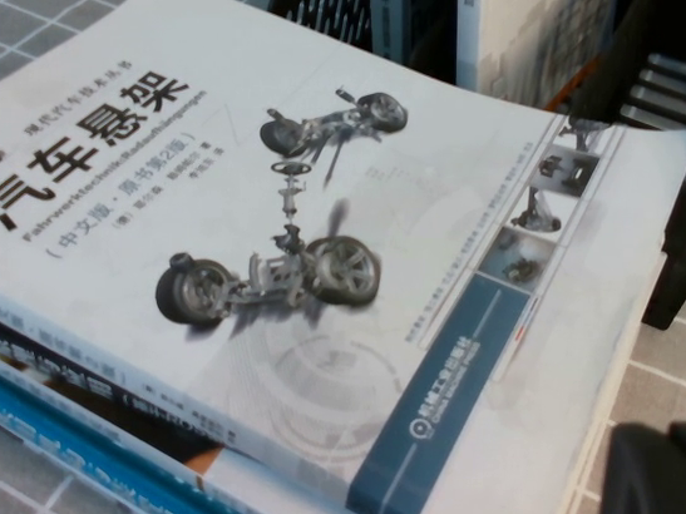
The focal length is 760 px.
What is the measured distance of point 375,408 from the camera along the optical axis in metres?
0.23

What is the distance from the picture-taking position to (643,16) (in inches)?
18.75

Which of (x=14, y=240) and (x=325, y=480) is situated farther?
(x=14, y=240)

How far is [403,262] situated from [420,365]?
44 millimetres

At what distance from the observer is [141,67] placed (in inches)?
13.38

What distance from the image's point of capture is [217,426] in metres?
0.23

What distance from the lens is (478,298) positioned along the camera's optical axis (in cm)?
26.1

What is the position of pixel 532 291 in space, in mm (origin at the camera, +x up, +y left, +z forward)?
(-12, -66, 263)

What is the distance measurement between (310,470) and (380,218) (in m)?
0.10

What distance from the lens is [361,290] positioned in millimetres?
263

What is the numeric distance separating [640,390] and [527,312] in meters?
0.15

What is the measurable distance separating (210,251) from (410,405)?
0.09 meters

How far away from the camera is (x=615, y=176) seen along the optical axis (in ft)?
0.98

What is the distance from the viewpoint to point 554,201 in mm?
292

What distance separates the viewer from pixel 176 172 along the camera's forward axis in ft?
0.97

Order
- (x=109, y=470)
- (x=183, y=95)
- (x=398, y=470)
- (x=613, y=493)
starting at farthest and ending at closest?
(x=183, y=95), (x=109, y=470), (x=398, y=470), (x=613, y=493)

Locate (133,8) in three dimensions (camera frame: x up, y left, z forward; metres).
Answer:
(0.118, 0.099, 0.368)

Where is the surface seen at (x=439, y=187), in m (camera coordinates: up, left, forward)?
(0.027, -0.038, 0.298)

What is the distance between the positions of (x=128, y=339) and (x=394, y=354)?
0.09 meters

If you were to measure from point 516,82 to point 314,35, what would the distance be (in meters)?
0.15

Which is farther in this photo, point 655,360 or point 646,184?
point 655,360

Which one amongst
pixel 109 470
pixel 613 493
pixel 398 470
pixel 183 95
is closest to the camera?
pixel 613 493

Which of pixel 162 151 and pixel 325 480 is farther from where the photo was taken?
pixel 162 151
